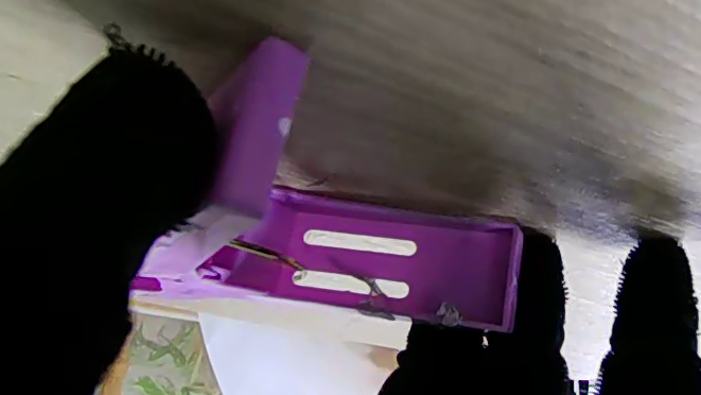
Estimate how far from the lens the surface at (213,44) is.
9.4 cm
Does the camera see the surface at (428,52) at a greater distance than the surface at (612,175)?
no
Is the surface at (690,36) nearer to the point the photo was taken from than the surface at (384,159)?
yes
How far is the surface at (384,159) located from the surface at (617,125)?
5.0 cm
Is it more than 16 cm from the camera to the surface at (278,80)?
no
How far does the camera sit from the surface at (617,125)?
9.2 cm
